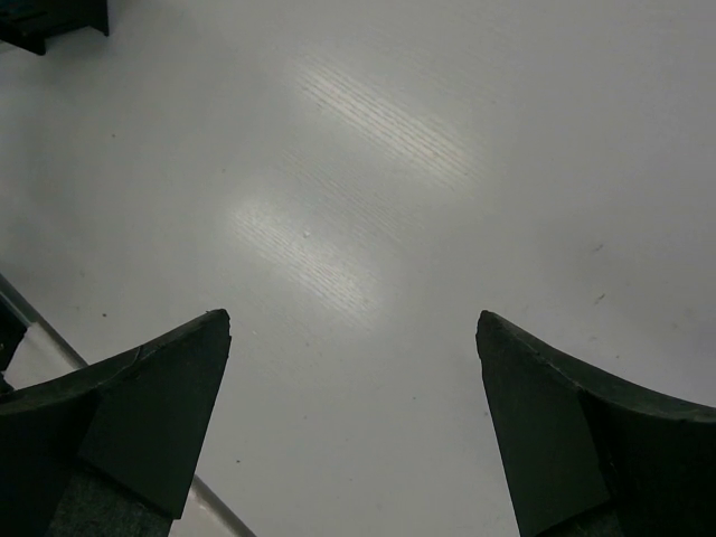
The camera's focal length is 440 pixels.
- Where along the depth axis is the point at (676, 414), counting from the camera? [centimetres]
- 6.4 cm.
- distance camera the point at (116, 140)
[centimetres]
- About 46.8 cm.
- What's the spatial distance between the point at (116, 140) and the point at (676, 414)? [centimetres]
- Straight line: 53.5 cm.
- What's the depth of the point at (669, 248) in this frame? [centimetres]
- 29.8 cm.
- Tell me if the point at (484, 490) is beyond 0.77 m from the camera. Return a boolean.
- False
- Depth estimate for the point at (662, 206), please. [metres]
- It's about 0.298 m away.
